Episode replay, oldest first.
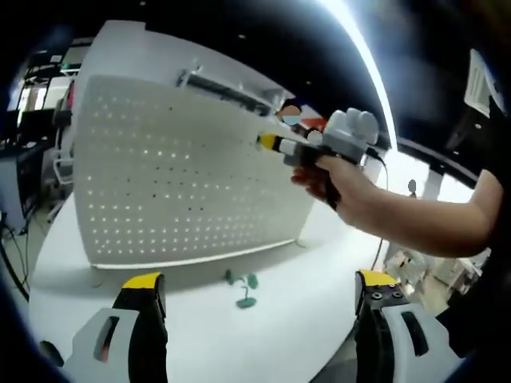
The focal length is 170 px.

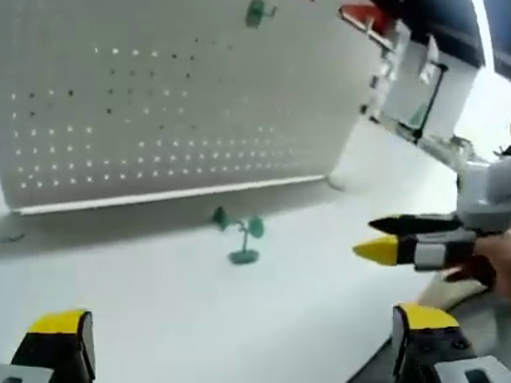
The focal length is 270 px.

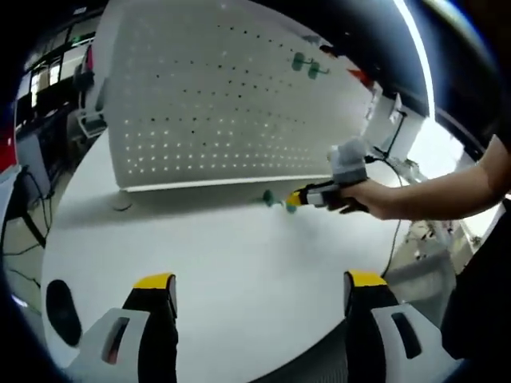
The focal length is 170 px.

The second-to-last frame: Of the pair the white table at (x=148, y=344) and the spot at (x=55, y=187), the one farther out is the spot at (x=55, y=187).
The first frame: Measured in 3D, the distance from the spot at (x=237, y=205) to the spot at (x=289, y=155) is 7.9 inches.
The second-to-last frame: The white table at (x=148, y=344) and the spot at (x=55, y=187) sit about 9.8 inches from each other.
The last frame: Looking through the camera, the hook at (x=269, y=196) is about 15.2 inches away.
